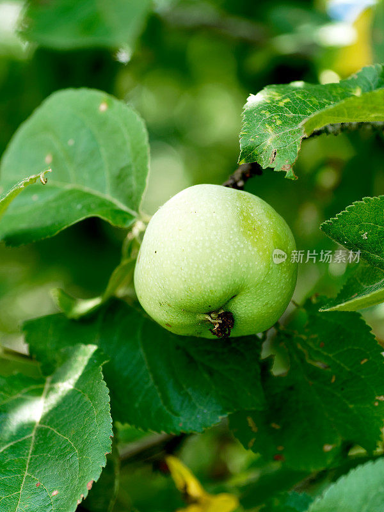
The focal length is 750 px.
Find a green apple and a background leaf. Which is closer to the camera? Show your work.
Green apple: pixel (215, 264), depth ≈ 27.6 cm
Background leaf: pixel (159, 368), depth ≈ 32.9 cm
Compare the depths: 27.6 < 32.9
Closer to the camera: green apple
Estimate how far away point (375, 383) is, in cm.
31.2
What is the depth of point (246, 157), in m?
0.277
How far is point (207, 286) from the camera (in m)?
0.277
